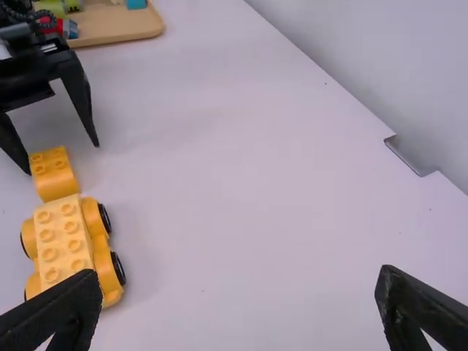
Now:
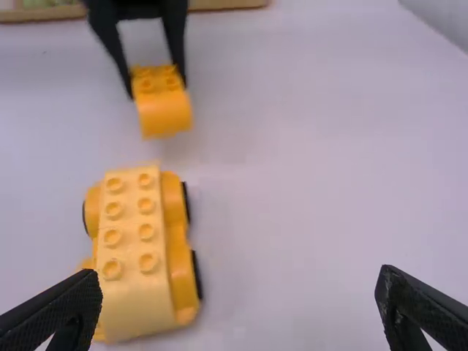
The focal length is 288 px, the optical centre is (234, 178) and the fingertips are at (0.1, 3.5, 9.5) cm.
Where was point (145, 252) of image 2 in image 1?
[75, 259]
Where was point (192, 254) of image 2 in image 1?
[112, 254]
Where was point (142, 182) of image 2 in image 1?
[65, 211]
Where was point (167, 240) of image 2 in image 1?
[91, 248]
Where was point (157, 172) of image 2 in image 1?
[76, 201]
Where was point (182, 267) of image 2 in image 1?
[105, 264]
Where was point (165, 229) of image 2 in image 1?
[89, 241]
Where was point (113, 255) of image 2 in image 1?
[52, 266]
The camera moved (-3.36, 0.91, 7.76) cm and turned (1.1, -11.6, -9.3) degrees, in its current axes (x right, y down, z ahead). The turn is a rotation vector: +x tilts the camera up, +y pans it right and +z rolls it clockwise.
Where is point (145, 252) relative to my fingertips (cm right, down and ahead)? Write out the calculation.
Same point in image 1: (75, 259)
Lens distortion: small
Corrected for the turn = (75, 259) rotated by (-1.1, 11.6, 9.3) degrees = (133, 238)
Parallax in y = 238 - 252 = -14 px
Pixels from centre = 238 - 178 = 60 px
Depth = (focal length * move down - pixels from centre * move ahead) / parallax = (288 * 0.91 - 60 * 7.76) / (-14) = (262.08 - 465.6) / (-14) = -203.52 / (-14) = 14.5 cm
Right of the camera = (x - centre x) * depth / focal length = (145 - 234) * 14.5 / 288 = -4.5 cm
Down from the camera = (y - centre y) * depth / focal length = (252 - 178) * 14.5 / 288 = 3.7 cm
From the fingertips = (right, down, depth) - fingertips = (-4.5, 3.7, 14.5) - (0.1, 3.5, 9.5) = (-4.6, 0.2, 5.0) cm
Would the fingertips close on that exact spot? no
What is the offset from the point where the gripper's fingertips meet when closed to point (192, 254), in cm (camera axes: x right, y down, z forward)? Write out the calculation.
Same point in image 1: (112, 254)
Lens distortion: small
Corrected for the turn = (112, 254) rotated by (-1.1, 11.6, 9.3) degrees = (165, 240)
Parallax in x = 165 - 192 = -27 px
Pixels from centre = 165 - 234 = -69 px
Depth = (focal length * move right - pixels from centre * move ahead) / parallax = (288 * (-3.36) - (-69) * 7.76) / (-27) = (-967.68 - (-535.44)) / (-27) = -432.24 / (-27) = 16.0 cm
Right of the camera = (x - centre x) * depth / focal length = (192 - 234) * 16.0 / 288 = -2.3 cm
Down from the camera = (y - centre y) * depth / focal length = (254 - 178) * 16.0 / 288 = 4.2 cm
From the fingertips = (right, down, depth) - fingertips = (-2.3, 4.2, 16.0) - (0.1, 3.5, 9.5) = (-2.4, 0.7, 6.5) cm
Would the fingertips close on that exact spot? no
